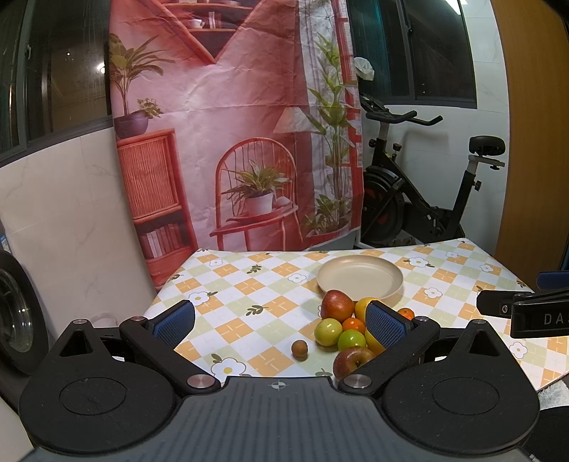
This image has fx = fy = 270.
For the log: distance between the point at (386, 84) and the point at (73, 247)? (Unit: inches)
approximately 88.3 inches

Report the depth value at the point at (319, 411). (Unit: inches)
approximately 2.0 inches

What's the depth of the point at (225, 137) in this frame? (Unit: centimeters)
approximately 96.7 centimeters

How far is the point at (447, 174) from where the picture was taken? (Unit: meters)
approximately 1.374 meters

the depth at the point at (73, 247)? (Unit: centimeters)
approximately 94.8 centimeters

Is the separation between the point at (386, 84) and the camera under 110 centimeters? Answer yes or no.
no

